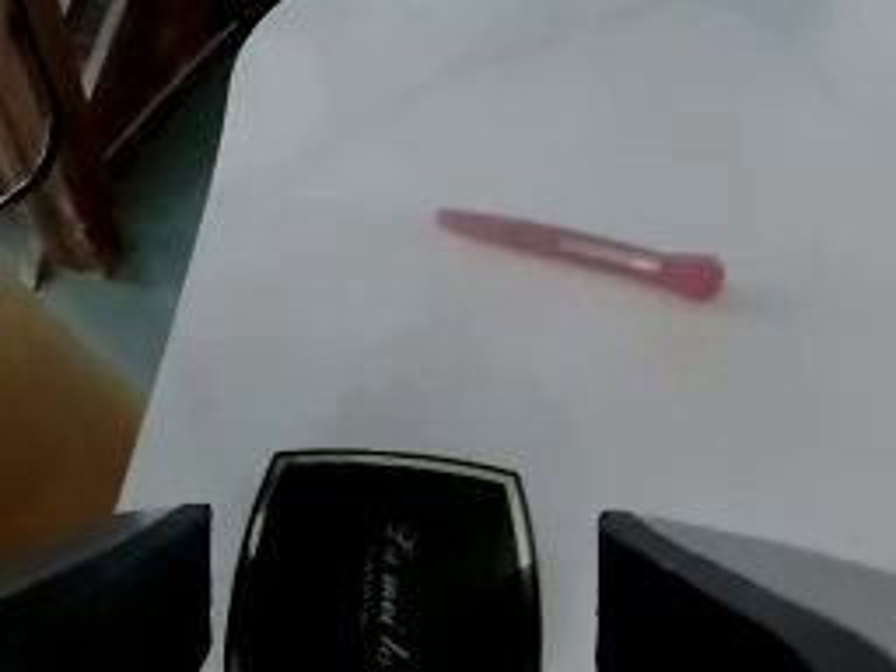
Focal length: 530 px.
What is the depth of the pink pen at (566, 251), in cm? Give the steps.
Actual size ≈ 12.3 cm
Opposite edges: (440, 226), (722, 282)
Size in pixels = √((722 − 440)² + (282 − 226)²) = 288 px
Distance = focal length × actual size ÷ size in pixels = 530 × 12.3 ÷ 288 = 22.6 cm
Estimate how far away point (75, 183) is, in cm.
115.6
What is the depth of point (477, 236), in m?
0.220
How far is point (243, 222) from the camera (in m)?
0.218
